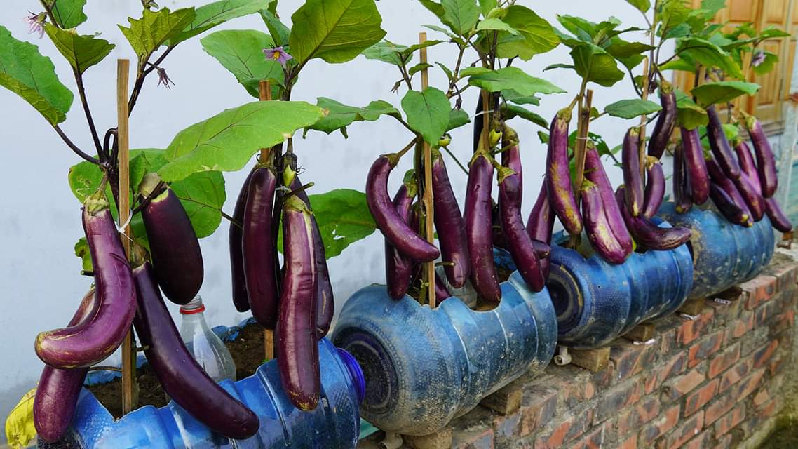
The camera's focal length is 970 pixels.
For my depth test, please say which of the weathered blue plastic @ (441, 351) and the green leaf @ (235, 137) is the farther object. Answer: the weathered blue plastic
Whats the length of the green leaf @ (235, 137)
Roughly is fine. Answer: 21 cm
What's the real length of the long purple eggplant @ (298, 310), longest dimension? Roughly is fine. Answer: 29 cm
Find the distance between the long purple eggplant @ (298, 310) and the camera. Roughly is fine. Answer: 130 cm
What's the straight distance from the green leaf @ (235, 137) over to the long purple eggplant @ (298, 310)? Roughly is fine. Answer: 26 cm
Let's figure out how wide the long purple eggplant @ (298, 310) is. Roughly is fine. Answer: 5 cm
